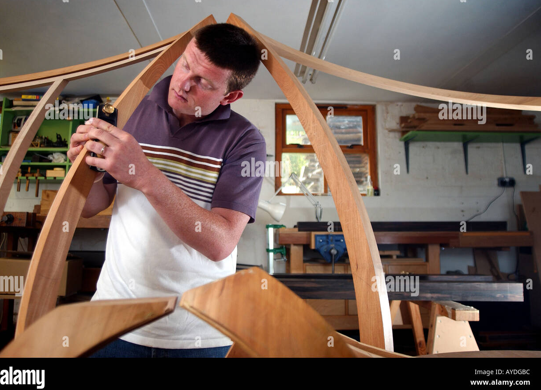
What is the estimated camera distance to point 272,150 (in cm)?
442

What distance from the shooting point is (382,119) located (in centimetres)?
457

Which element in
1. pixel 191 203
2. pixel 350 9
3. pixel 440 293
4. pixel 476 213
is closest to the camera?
pixel 191 203

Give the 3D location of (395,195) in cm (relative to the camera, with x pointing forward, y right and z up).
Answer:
(445, 171, -1)

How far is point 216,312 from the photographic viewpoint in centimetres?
35

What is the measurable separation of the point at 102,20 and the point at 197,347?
3063mm

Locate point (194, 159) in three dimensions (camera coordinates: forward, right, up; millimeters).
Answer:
(1005, -240, 113)

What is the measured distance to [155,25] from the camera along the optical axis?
2948 mm

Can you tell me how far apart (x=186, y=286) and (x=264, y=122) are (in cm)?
377

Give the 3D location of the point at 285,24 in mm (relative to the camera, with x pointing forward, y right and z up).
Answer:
(2938, 133, 1567)

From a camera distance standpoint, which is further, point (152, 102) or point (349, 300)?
point (349, 300)

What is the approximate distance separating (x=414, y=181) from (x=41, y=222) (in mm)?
4700

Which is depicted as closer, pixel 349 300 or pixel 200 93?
pixel 200 93

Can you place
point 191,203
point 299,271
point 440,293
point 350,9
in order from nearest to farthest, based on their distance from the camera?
point 191,203, point 440,293, point 350,9, point 299,271

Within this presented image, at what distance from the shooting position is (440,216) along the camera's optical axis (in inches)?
174

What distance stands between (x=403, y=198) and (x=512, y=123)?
1563 millimetres

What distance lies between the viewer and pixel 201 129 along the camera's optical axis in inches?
41.4

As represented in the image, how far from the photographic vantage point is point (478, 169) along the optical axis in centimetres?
450

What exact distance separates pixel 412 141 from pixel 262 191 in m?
2.20

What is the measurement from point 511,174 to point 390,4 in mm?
3266

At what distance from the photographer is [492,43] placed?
10.6ft

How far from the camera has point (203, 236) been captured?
808 mm

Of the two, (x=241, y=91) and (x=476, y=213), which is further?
(x=476, y=213)
